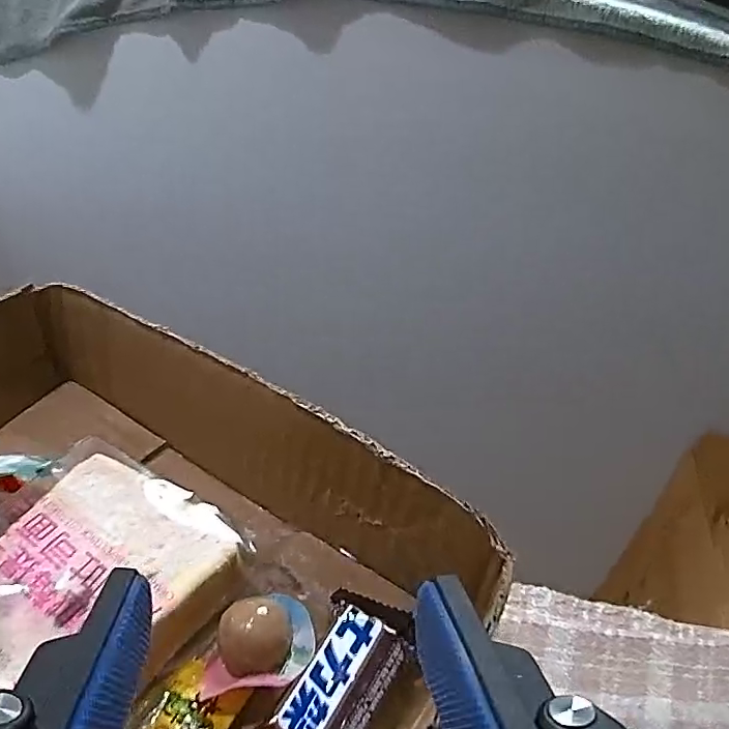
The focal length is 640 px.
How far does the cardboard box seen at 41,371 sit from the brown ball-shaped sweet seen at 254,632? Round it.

Somewhere around 19 cm.

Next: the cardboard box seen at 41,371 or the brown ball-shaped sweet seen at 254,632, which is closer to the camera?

the brown ball-shaped sweet

